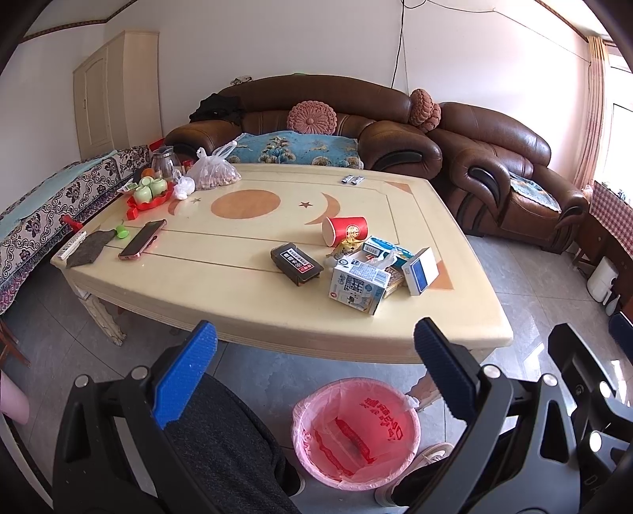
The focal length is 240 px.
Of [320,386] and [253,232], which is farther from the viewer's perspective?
[320,386]

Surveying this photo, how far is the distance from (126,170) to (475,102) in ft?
9.964

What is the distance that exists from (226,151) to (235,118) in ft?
4.007

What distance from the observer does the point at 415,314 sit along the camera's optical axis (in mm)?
380

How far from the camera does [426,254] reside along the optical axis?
16.53 inches

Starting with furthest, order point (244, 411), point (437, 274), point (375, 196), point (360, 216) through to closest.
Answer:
point (375, 196) → point (360, 216) → point (437, 274) → point (244, 411)

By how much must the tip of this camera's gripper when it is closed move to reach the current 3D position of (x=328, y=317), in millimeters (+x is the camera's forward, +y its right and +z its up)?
(245, 19, -65)

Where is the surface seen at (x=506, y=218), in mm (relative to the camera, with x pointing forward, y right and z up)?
(1247, 1262, 239)

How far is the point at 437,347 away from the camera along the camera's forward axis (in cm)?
8.6

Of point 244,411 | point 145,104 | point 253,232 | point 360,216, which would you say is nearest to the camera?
point 244,411

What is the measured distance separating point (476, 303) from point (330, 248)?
0.325 meters

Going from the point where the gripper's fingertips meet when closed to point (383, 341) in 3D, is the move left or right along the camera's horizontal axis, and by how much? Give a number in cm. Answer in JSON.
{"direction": "right", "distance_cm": 10.4}

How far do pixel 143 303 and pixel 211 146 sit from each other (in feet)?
4.426

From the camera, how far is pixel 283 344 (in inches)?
14.92

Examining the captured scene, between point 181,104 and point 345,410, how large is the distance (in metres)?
2.915

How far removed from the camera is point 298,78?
1.597 metres

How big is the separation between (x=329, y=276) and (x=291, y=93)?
5.759 feet

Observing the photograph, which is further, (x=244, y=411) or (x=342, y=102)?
(x=342, y=102)

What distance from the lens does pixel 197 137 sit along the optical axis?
1341 millimetres

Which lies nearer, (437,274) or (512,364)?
(437,274)

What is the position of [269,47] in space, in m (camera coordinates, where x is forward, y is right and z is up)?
(1.560, -0.419, 1.847)

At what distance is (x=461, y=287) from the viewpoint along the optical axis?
0.429m

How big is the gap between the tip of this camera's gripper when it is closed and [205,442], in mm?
246

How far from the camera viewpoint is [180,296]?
391 mm

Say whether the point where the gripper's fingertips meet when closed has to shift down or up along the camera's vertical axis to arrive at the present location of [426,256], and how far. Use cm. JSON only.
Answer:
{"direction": "up", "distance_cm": 3.0}

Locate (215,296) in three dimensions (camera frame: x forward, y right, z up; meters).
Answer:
(0.397, -0.178, -0.074)

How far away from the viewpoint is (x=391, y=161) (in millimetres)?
1250
